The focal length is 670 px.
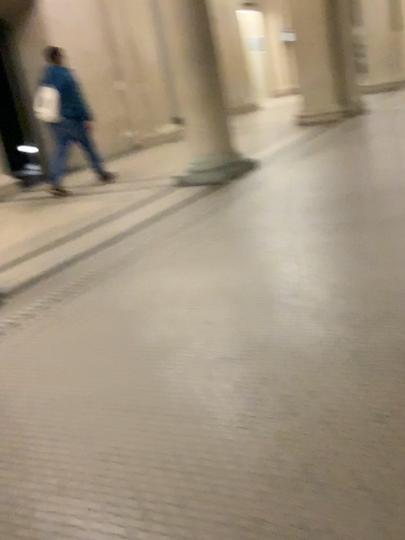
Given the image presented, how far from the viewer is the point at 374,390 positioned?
2355 millimetres

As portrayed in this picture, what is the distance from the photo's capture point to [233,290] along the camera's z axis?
12.0ft

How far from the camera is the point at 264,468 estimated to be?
206cm

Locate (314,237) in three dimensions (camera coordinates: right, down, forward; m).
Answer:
(0.73, -0.21, 4.31)

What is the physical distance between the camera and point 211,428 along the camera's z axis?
7.72 feet

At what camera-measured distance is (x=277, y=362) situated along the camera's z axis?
273 centimetres

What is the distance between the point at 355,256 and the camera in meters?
3.81

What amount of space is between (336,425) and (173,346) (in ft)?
3.49

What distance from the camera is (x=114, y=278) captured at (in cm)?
430

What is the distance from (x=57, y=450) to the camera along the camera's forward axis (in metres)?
2.40

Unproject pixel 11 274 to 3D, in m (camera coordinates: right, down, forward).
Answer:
(-1.35, 0.03, 4.73)

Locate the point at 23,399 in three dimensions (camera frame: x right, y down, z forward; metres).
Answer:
(-0.76, 0.55, 2.85)

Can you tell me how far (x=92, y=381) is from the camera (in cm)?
290
